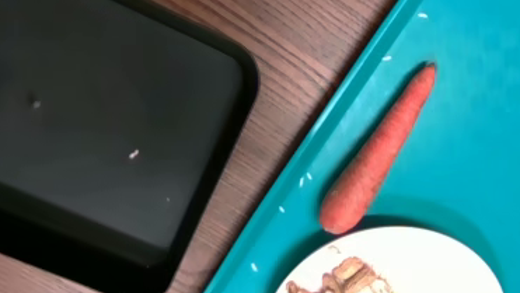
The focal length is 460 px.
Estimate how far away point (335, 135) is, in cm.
31.8
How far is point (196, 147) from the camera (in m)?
0.319
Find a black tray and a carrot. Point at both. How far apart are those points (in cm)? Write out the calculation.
Black tray: at (28, 121), depth ≈ 31.1 cm
Carrot: at (349, 198), depth ≈ 30.5 cm
Offset in the image plane ≈ 22.5 cm
Depth offset = 31.1 - 30.5 = 0.6 cm
Distance = √(offset in the image plane² + depth offset²) = √(22.5² + 0.6²) = 22.5 cm
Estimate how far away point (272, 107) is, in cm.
31.5
